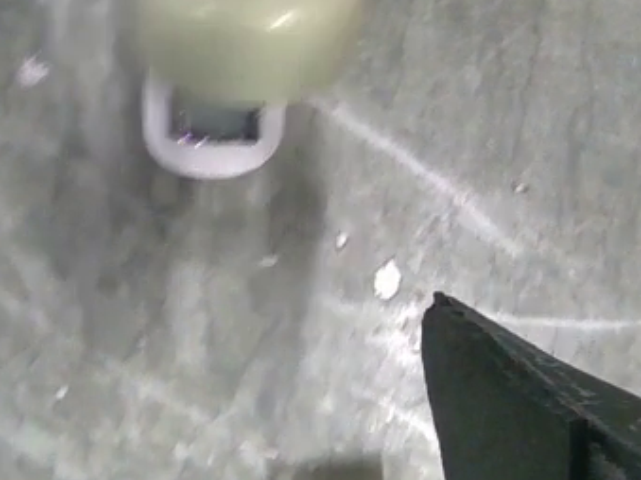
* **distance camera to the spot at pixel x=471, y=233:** 20.0 cm.
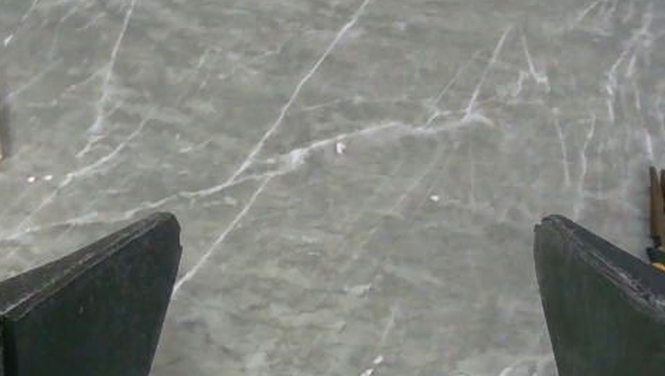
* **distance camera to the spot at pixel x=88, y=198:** 42.2 cm.
